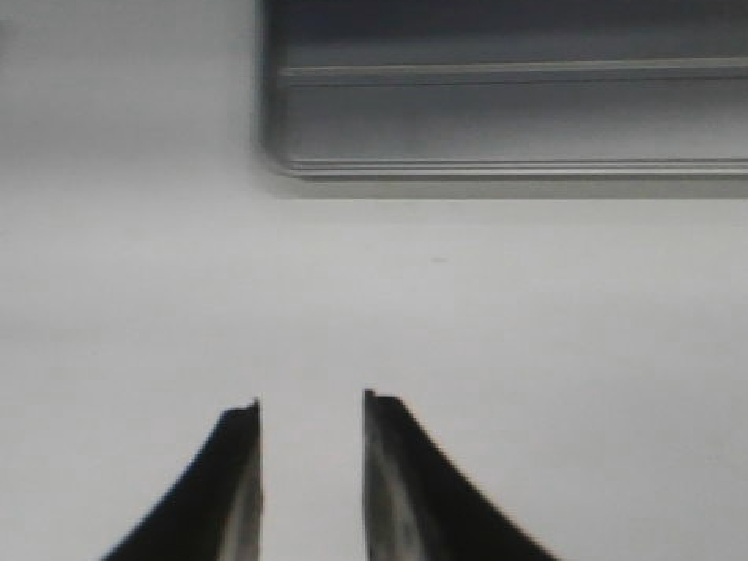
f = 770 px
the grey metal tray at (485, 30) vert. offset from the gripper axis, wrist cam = 4 centimeters up
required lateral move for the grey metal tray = right
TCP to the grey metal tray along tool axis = 25 centimeters
